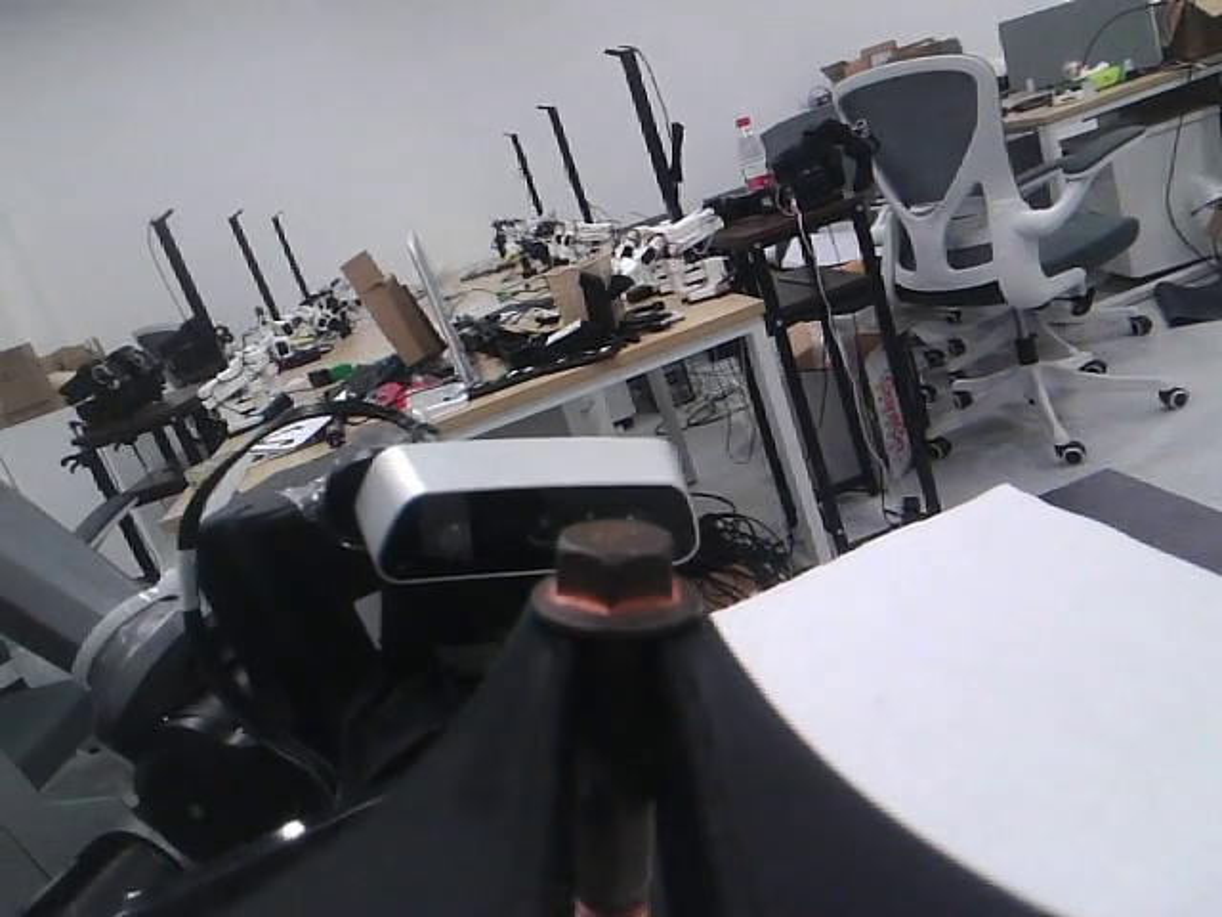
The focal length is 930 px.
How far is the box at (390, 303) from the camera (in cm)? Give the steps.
Actual size ~ 29.2 cm
Edge pixels: (357, 254), (426, 357)
Size in pixels = sqrt((426 - 357)**2 + (357 - 254)**2) = 124 px
Distance from the camera = focal length * actual size / size in pixels = 930 * 29.2 / 124 = 219.0 cm
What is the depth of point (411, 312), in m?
2.244
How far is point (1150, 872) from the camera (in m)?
0.433
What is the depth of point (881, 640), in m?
0.665
